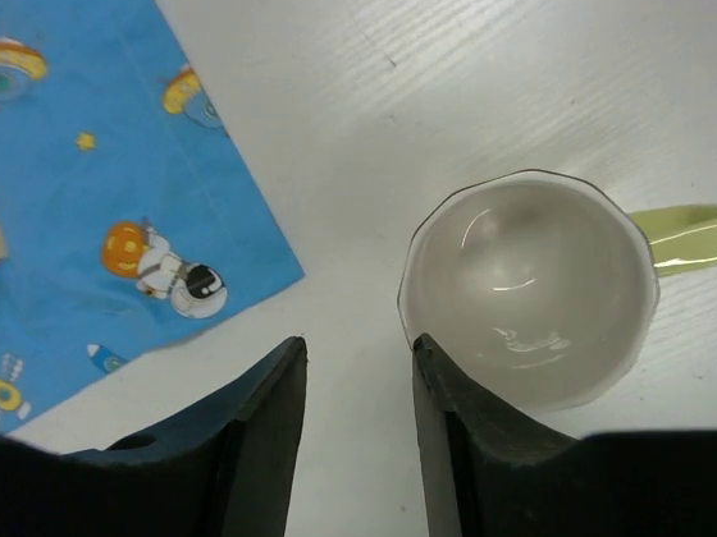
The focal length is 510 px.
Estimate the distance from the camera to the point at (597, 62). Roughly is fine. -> roughly 10 in
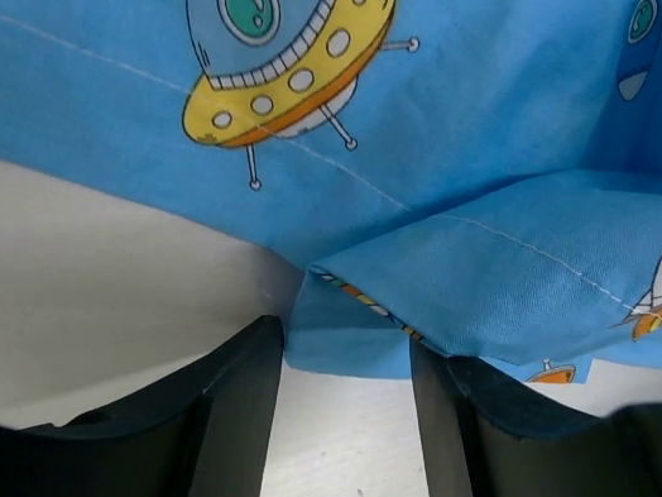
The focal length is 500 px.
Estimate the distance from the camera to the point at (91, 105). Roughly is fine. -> roughly 4 in
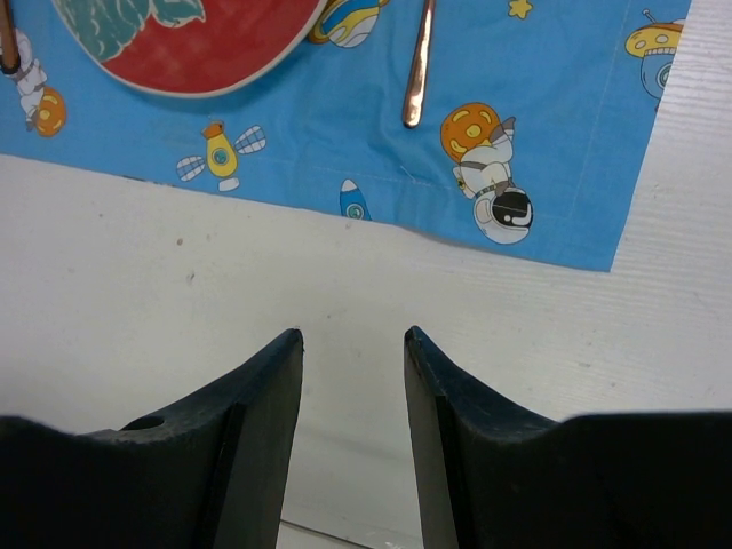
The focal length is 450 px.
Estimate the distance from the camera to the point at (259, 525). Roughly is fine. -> roughly 3 in
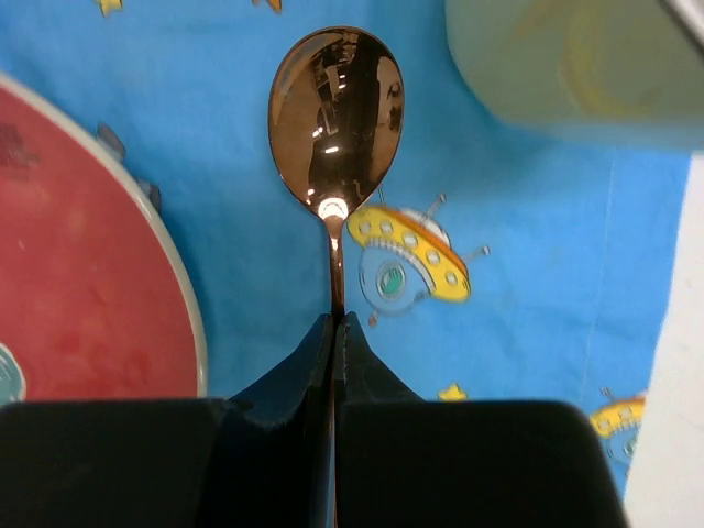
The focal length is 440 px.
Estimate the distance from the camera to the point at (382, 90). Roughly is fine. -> roughly 5 in
